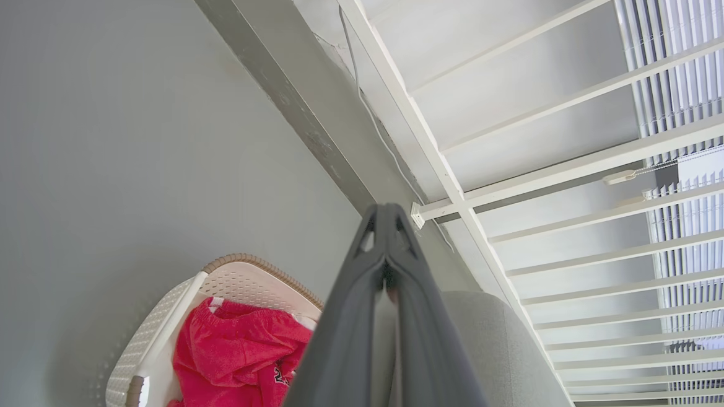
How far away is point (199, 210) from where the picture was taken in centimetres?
51.0

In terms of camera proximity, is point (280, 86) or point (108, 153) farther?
point (280, 86)

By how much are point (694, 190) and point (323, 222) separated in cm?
102.8

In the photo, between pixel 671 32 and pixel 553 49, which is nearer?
pixel 671 32

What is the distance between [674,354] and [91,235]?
1.85 m

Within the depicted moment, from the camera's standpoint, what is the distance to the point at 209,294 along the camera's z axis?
0.45 m

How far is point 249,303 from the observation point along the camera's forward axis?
0.47 metres

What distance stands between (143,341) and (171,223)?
0.19m

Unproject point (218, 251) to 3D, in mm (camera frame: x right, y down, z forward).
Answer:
(-241, 81, 517)

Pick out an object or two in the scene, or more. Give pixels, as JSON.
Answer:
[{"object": "basket", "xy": [145, 336]}]

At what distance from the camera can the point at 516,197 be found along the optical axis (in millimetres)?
1093

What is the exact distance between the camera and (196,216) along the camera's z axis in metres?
0.50

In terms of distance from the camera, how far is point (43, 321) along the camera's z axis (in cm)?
32.6

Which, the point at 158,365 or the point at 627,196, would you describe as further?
the point at 627,196

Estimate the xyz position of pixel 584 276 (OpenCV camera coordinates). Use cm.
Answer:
(82.6, 27.2, 108.4)

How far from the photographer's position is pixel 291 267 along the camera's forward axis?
2.064 feet

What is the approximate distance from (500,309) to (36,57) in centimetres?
94.0

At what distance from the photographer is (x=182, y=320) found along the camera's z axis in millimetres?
435
